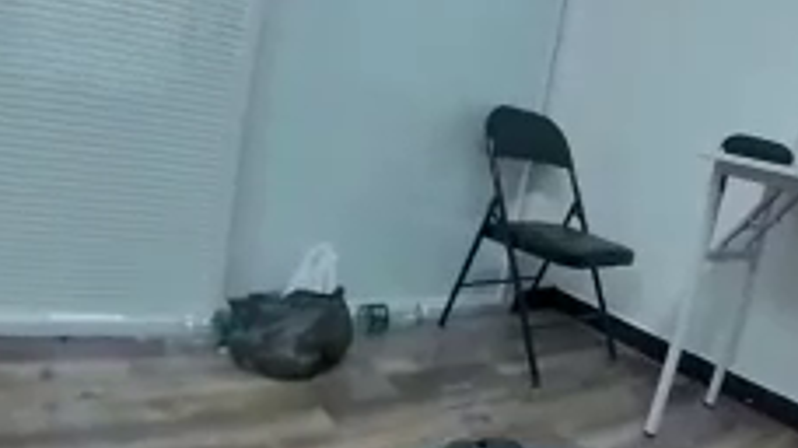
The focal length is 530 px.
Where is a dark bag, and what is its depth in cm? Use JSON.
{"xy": [274, 330], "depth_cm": 127.3}
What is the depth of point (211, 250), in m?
1.360
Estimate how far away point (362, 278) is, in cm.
168.7
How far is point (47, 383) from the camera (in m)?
0.938
